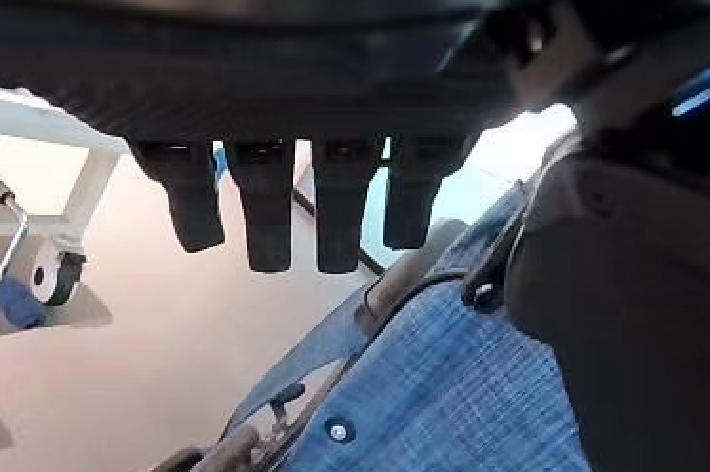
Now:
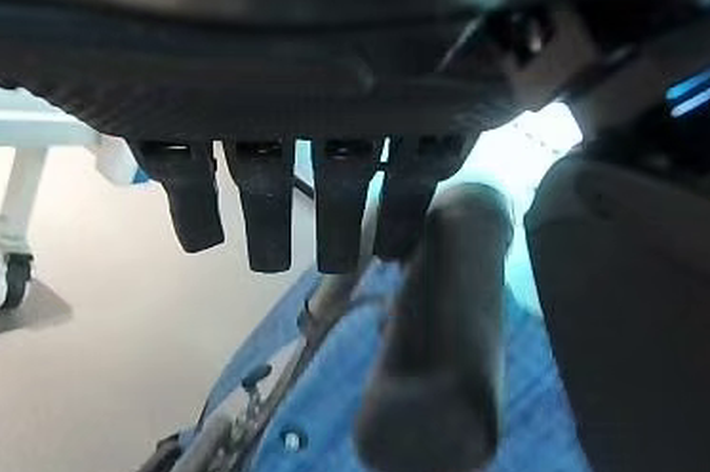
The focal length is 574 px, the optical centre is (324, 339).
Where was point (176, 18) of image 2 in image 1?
on the gripper
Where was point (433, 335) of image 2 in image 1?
moved
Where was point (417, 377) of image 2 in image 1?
moved
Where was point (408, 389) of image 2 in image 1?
moved
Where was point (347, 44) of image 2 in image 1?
on the gripper
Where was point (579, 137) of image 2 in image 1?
on the gripper
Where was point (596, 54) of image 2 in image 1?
on the gripper
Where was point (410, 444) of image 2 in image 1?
moved
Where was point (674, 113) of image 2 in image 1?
on the gripper
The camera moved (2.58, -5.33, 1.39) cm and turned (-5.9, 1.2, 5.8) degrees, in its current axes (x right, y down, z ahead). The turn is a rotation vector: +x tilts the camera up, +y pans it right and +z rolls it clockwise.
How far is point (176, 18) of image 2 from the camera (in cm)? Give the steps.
Match in image 1: it moves with the camera, so can't triangulate
Estimated depth: about 4.7 cm
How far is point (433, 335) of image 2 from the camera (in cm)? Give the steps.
Match in image 1: it moved, so can't triangulate
Estimated depth: about 10.1 cm
